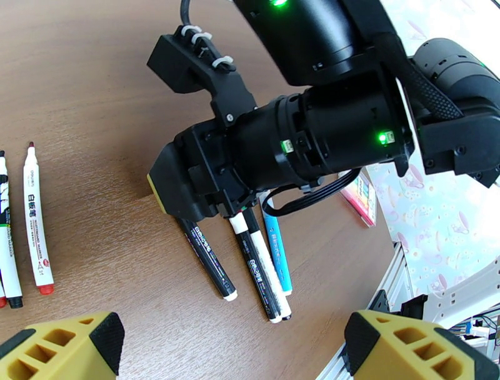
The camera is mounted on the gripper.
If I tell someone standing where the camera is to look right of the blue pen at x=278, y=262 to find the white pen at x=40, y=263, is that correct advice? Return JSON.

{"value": "no"}

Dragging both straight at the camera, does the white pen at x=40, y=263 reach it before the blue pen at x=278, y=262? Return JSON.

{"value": "yes"}

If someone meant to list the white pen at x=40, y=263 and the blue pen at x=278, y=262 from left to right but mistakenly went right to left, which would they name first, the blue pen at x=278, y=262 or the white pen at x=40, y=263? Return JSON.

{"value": "the blue pen"}

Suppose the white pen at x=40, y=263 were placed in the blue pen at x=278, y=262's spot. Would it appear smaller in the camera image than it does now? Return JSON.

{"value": "yes"}

